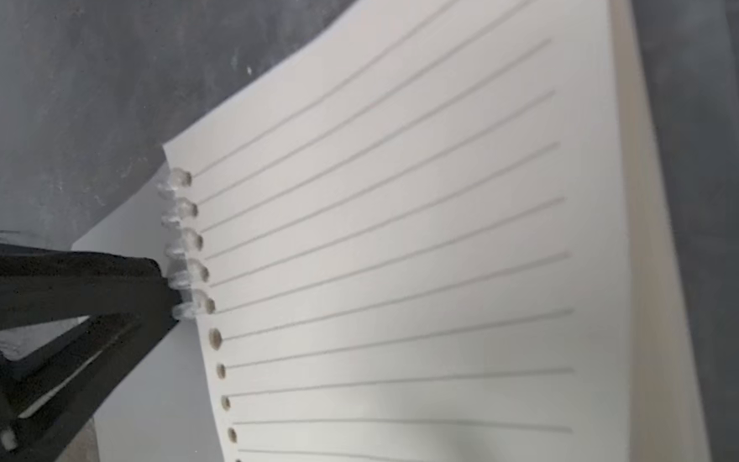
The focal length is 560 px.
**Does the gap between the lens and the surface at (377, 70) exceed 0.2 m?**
nope

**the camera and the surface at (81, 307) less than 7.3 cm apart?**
nope

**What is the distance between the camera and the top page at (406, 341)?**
12.0 cm

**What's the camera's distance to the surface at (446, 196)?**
11.2 cm

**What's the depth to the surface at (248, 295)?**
16.3 cm

